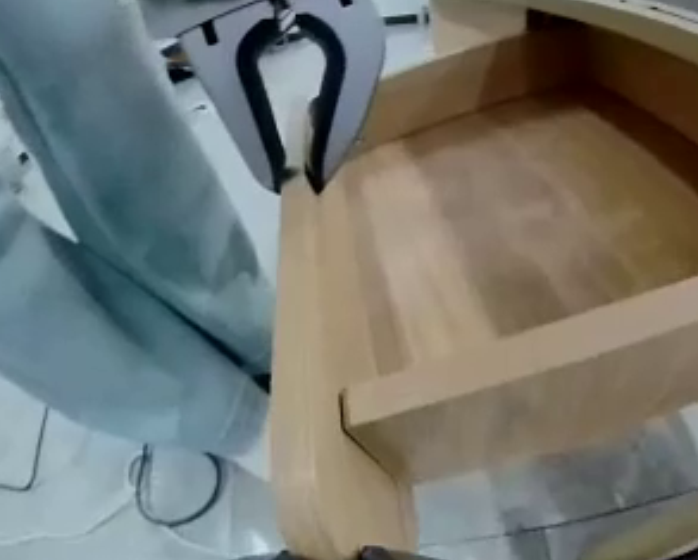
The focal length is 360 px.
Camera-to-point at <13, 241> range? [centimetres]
22.9 cm
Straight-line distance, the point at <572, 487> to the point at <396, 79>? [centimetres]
50.3 cm
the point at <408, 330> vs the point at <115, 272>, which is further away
the point at <115, 272>
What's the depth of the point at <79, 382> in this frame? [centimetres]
27.5 cm
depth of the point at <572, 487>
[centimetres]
36.2 cm
